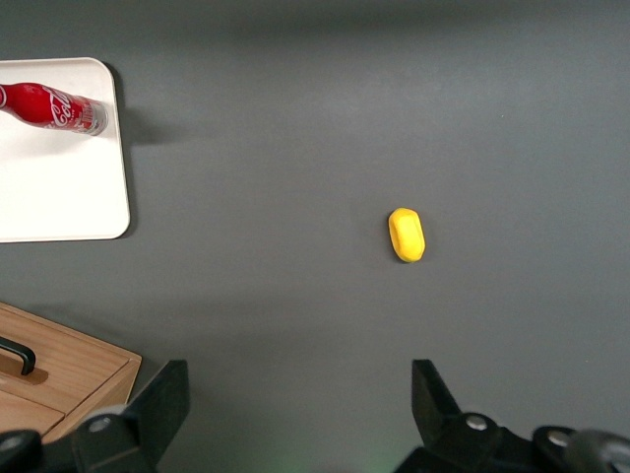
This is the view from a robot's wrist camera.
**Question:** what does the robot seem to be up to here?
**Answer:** probably picking up or moving tabletop objects

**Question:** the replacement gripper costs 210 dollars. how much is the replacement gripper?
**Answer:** it costs 210 dollars.

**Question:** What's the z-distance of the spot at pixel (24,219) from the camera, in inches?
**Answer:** around 23.4 in

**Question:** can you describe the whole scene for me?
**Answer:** a gray surface is seen from above, with a small yellow object sitting on its own to the right and a red coke bottle lying on a white tray at the upper left. part of a wooden box or drawer with a black handle is at the lower left. black gripper parts poke in along the bottom edge.

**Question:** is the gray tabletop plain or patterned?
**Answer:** plain

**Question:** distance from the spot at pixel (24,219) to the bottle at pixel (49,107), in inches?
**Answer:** around 9.3 in

